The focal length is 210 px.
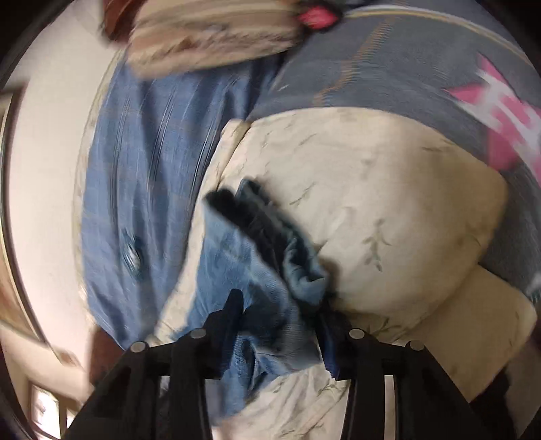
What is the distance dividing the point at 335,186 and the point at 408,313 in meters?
0.087

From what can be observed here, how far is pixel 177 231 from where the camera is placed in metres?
0.464

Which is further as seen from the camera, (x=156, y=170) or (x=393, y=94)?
(x=156, y=170)

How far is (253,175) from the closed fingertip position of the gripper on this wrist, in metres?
0.147

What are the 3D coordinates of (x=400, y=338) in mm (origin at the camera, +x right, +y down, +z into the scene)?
(63, 50, 80)

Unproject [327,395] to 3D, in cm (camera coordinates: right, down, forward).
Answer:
(3.4, 10.1, 10.2)

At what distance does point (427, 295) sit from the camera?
0.242ft

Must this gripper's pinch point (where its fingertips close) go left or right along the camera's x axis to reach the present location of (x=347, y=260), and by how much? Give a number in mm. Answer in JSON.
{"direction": "right", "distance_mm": 41}

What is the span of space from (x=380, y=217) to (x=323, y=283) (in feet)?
0.155

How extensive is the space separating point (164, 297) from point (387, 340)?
0.653m

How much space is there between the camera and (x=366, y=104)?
0.365ft

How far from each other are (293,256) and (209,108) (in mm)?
403

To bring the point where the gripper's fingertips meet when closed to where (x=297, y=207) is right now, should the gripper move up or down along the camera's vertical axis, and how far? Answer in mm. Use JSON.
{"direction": "up", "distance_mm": 59}

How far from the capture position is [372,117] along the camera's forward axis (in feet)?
0.349

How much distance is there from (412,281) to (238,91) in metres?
0.454

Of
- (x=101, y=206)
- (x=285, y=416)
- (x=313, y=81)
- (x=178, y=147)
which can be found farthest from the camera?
(x=101, y=206)

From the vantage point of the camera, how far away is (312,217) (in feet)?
0.456

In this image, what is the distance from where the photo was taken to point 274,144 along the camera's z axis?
203mm

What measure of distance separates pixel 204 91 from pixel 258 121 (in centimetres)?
22.5

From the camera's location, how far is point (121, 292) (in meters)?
0.591

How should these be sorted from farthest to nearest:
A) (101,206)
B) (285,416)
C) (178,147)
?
(101,206) > (178,147) > (285,416)

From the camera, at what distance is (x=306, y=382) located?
0.385 ft

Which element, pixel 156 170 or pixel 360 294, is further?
pixel 156 170

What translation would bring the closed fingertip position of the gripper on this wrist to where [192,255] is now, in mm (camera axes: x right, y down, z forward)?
(-178, 2, 297)

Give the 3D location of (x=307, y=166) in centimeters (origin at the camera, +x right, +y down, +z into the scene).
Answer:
(2.6, -5.6, 15.3)

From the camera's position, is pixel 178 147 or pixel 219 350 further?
pixel 178 147

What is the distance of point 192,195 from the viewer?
43.1 centimetres
